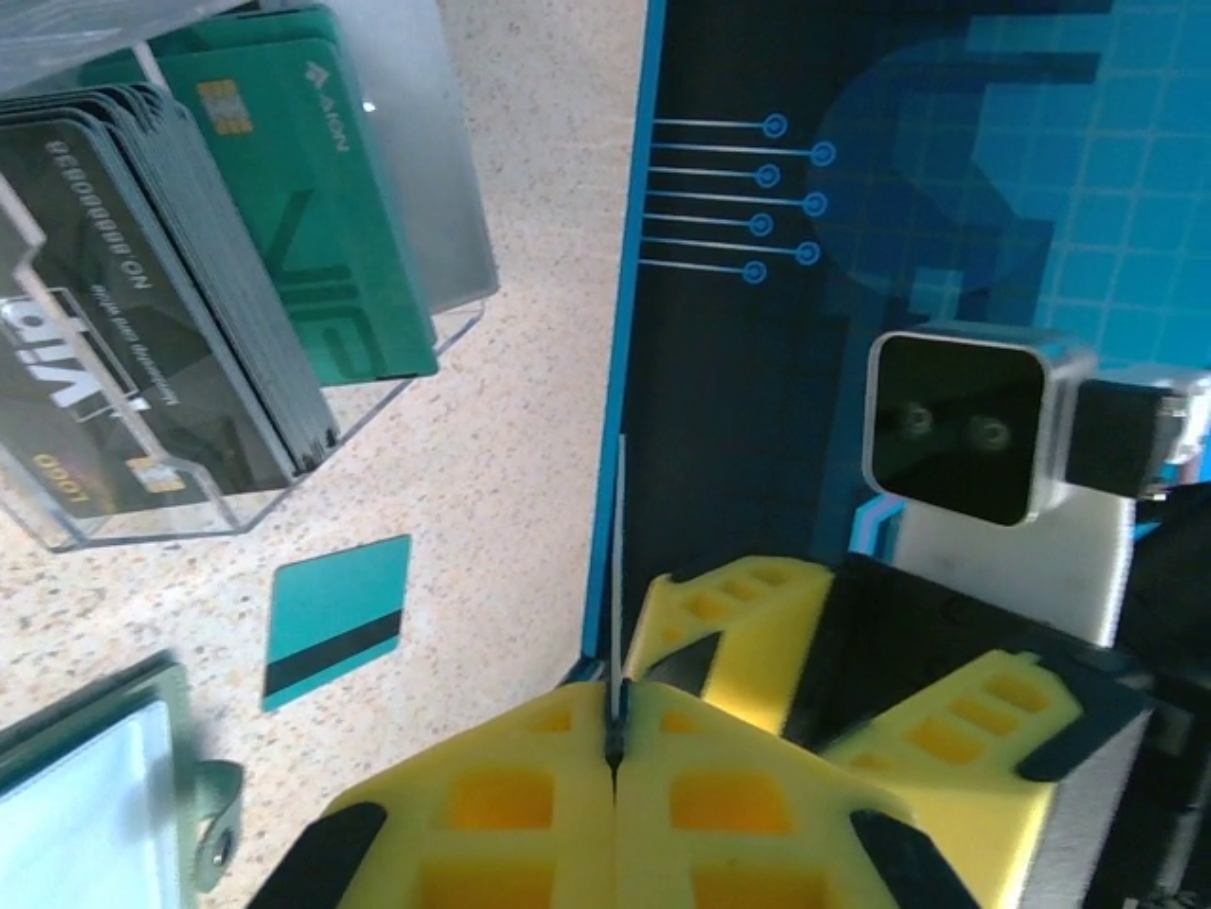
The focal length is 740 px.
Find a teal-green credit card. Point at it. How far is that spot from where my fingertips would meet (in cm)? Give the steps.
Where the fingertips would meet: at (615, 724), depth ≈ 9.3 cm
Teal-green credit card: at (275, 105), depth ≈ 15.4 cm
Forward = object depth − fingertip depth = 15.4 − 9.3 = 6.1 cm
Right of the fingertips ≈ -7.1 cm
Down from the fingertips ≈ -10.8 cm
Straight-line distance = √(forward² + right² + down²) = √(6.1² + (-7.1)² + (-10.8)²) = 14.3 cm
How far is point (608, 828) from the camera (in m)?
0.059
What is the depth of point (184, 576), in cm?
21.9
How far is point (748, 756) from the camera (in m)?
0.070
